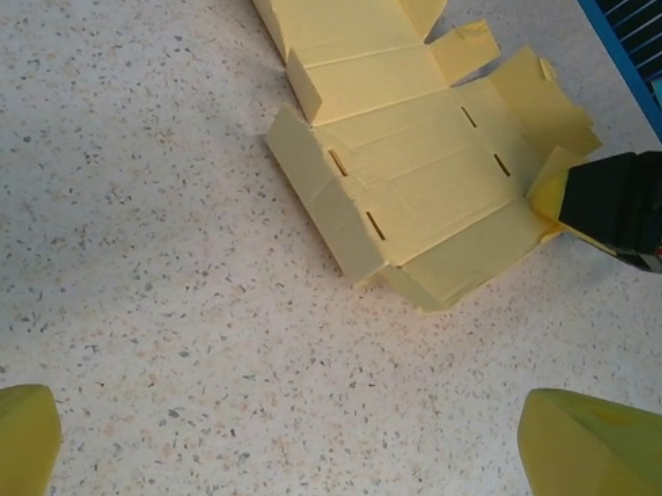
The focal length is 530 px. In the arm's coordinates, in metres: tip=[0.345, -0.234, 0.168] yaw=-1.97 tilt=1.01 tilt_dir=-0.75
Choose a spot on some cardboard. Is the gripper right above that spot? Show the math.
Cardboard: at (410, 167)
Where the gripper would land: (110, 446)
Gap right in the picture: about 0.170 m
Gap up in the picture: about 0.177 m
Picture right, in the arm's axes = (cos(yaw), sin(yaw)) = (cos(-1.97), sin(-1.97)) = (-0.389, -0.921)
Picture up, in the arm's axes = (-sin(yaw), cos(yaw)) = (0.921, -0.389)
Move = gap right * picture right + gap up * picture up = 0.170 * (-0.389, -0.921) + 0.177 * (0.921, -0.389) = (0.097, -0.225) m
New position = tip + move = (0.345, -0.234) + (0.097, -0.225) = (0.442, -0.459) m
Distance to move = sqrt(0.097^2 + (-0.225)^2) = 0.245 m
Lined up (within 0.02 m)? 0.245 >= 0.02, so no
